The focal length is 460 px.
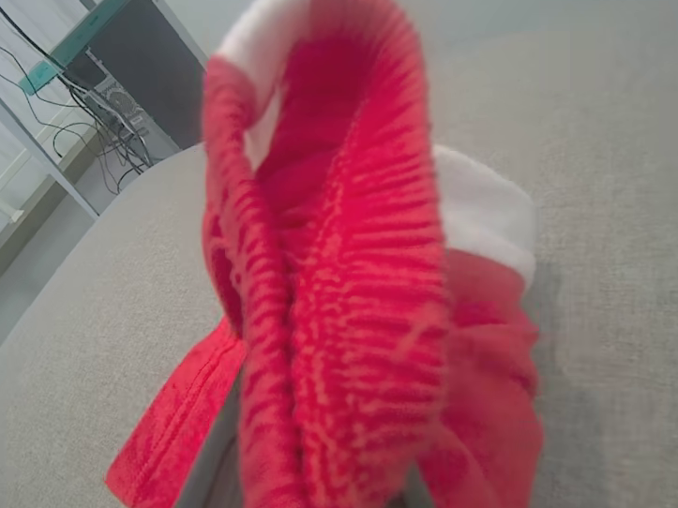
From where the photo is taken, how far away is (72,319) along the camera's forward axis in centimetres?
44.3

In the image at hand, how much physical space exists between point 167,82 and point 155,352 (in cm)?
107.8

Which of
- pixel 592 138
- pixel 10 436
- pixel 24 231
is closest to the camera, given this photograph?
pixel 592 138

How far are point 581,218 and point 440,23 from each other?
0.457 meters

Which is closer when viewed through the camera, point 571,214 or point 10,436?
point 571,214

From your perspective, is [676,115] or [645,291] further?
[676,115]

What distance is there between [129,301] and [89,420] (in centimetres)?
11.2

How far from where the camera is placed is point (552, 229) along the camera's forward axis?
0.687ft

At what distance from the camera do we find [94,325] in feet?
1.326

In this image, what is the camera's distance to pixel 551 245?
20.5cm

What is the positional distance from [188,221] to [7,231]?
4.679 ft

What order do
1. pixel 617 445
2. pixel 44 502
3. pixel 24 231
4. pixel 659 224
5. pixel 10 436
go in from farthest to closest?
pixel 24 231 → pixel 10 436 → pixel 44 502 → pixel 659 224 → pixel 617 445

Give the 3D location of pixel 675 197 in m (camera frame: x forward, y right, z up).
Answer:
(0.191, 0.133, 0.022)

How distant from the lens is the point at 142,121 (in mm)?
1148

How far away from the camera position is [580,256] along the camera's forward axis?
0.639 ft

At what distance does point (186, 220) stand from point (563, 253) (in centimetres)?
34.8

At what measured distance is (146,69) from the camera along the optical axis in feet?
3.757

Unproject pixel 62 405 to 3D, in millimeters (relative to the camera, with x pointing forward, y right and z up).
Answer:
(347, -219, -120)

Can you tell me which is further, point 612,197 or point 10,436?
point 10,436

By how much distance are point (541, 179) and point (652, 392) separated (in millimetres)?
114

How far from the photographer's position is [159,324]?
13.31 inches

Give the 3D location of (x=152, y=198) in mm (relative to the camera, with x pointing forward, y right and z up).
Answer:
(548, -229, 68)

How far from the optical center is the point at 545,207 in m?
0.220
